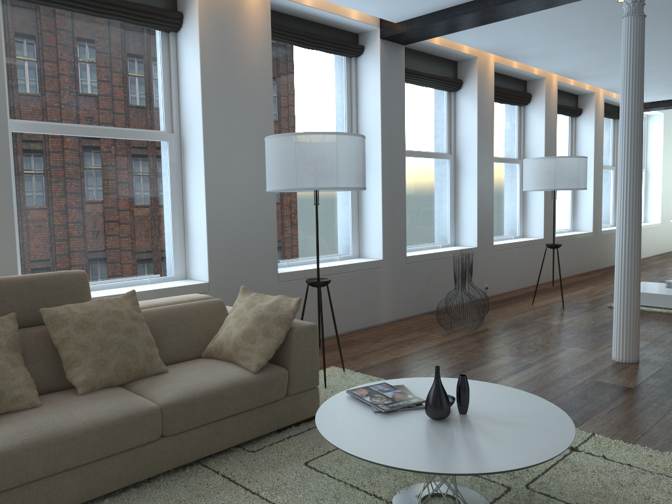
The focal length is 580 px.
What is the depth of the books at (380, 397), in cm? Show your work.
Endpoints: (345, 390), (424, 400)
Actual span ≈ 35.0 cm
Span in the image = √((424 - 345)² + (400 - 390)²) = 80 px
Depth = focal length · actual span / span in the image = 580 · 35.0 / 80 = 253.8 cm
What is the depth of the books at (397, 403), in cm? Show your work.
Endpoints: (370, 406), (424, 400)
Actual span ≈ 24.2 cm
Span in the image = √((424 - 370)² + (406 - 400)²) = 54 px
Depth = focal length · actual span / span in the image = 580 · 24.2 / 54 = 259.9 cm
